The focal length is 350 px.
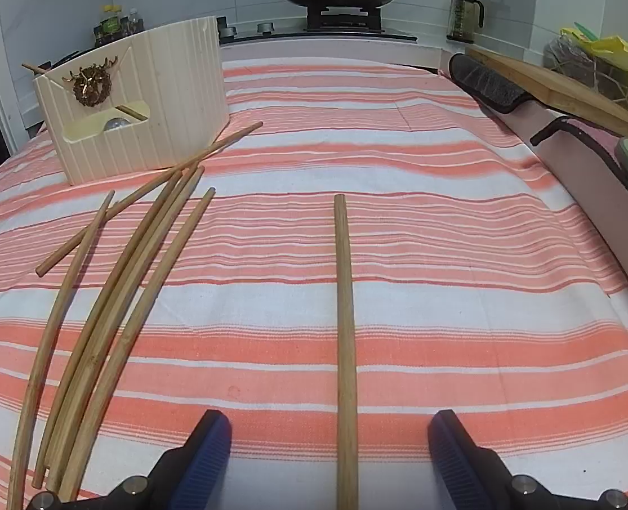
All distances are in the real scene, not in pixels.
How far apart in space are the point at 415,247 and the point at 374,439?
0.343 feet

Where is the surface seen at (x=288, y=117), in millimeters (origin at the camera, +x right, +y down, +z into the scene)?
(-26, -142, 337)

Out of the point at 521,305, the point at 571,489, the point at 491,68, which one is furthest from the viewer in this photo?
the point at 491,68

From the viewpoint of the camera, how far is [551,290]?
0.149 m

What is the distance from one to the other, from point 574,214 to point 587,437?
0.164 meters

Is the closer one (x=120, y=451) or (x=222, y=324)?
(x=120, y=451)

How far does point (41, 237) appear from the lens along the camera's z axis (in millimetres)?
222

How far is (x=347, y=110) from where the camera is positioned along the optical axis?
34.9cm

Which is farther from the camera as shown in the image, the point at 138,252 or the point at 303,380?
the point at 138,252

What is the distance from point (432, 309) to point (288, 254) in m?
0.077

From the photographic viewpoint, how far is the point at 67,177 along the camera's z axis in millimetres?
278

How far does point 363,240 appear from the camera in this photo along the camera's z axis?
0.601ft

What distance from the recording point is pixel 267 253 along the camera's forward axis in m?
0.181

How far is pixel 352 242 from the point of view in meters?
0.183

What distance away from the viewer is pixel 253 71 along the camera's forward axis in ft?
1.810

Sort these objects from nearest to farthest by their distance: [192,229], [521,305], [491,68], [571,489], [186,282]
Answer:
1. [571,489]
2. [521,305]
3. [186,282]
4. [192,229]
5. [491,68]

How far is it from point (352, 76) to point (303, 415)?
1.705ft

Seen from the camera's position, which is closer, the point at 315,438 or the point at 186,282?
the point at 315,438

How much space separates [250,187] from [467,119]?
0.255 meters

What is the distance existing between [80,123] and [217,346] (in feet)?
0.824

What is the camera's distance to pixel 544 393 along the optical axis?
110 mm

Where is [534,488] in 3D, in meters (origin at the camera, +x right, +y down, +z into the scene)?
(0.054, 0.053, 0.056)

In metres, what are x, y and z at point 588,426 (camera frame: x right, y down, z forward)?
(0.112, 0.063, 0.094)
